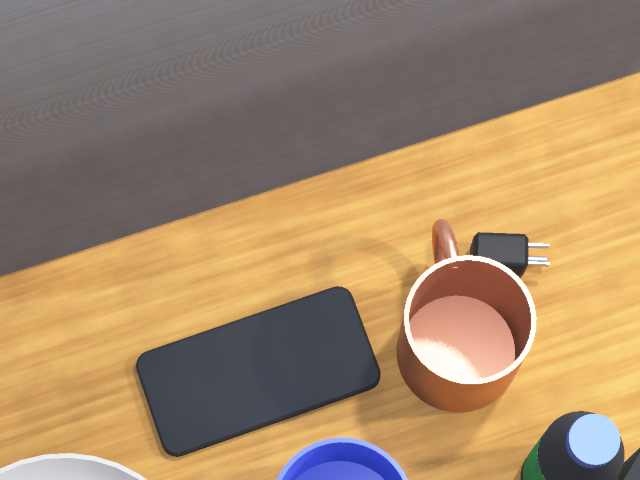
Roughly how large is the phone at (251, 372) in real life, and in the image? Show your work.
True size ≈ 15.3 cm
Edges: (149, 408), (365, 333)
Apparent size = √((365 - 149)² + (408 - 333)²) = 229 px
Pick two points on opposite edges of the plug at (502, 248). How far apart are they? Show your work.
True size ≈ 5.3 cm
Edges: (474, 237), (547, 266)
Apparent size = √((547 - 474)² + (266 - 237)²) = 79 px
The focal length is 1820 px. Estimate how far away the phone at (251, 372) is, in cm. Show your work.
Distance = focal length · true size / apparent size = 1820 · 15.3 / 229 = 121.6 cm
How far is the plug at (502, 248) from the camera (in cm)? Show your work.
Distance = focal length · true size / apparent size = 1820 · 5.3 / 79 = 122.1 cm
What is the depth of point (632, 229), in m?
1.255
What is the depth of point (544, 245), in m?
1.225
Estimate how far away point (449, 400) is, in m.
1.184
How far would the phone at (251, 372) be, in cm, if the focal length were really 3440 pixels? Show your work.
Distance = focal length · true size / apparent size = 3440 · 15.3 / 229 = 229.8 cm
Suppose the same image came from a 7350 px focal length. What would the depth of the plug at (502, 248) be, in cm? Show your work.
Distance = focal length · true size / apparent size = 7350 · 5.3 / 79 = 493.1 cm
